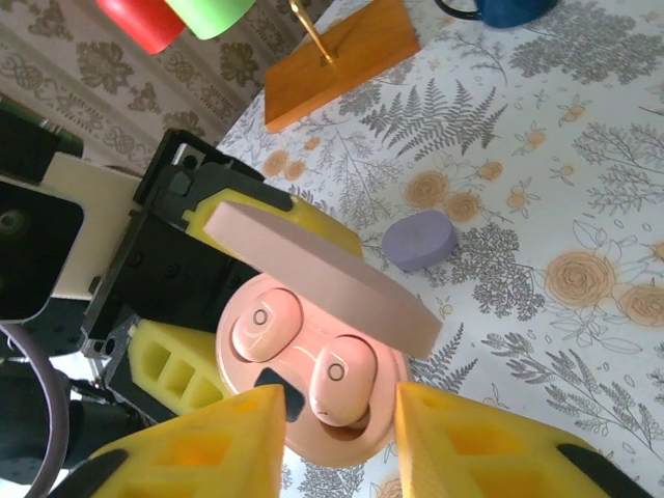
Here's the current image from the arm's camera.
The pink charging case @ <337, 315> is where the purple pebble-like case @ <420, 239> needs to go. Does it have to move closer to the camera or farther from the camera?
closer

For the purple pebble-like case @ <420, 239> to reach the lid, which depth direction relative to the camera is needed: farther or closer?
closer

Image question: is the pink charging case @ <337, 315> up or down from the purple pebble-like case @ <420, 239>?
down

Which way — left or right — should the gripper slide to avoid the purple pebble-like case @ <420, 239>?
left

